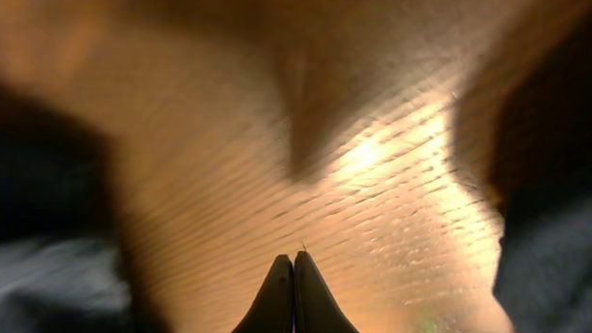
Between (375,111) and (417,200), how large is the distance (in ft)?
0.126

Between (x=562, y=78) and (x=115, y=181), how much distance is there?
0.141m

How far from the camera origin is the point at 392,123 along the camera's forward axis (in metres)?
0.085

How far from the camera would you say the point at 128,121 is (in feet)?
0.316

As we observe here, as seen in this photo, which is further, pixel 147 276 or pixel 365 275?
pixel 147 276

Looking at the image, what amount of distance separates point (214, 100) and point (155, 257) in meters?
0.104

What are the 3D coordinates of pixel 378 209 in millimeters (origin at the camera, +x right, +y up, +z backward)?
(29, -15, -110)

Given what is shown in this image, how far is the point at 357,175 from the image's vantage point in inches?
3.94

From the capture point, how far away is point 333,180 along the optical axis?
103 mm

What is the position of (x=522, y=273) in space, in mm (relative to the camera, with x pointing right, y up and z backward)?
(85, -40, -117)

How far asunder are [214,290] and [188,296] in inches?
0.88

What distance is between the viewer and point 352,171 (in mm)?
99

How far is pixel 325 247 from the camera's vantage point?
12.9cm

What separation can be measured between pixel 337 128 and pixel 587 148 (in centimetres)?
6.7

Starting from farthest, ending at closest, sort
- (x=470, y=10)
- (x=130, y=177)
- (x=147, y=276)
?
(x=147, y=276), (x=130, y=177), (x=470, y=10)

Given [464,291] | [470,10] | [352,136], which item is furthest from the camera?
[464,291]

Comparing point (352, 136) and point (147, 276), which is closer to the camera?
point (352, 136)

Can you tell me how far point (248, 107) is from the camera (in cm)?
8.8

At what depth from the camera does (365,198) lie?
0.106m

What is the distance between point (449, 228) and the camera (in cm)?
11.1

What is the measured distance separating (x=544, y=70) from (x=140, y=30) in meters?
0.097

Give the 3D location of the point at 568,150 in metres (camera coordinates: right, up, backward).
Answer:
(0.074, 0.004, -0.084)

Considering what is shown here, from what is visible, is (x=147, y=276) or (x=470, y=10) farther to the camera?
(x=147, y=276)
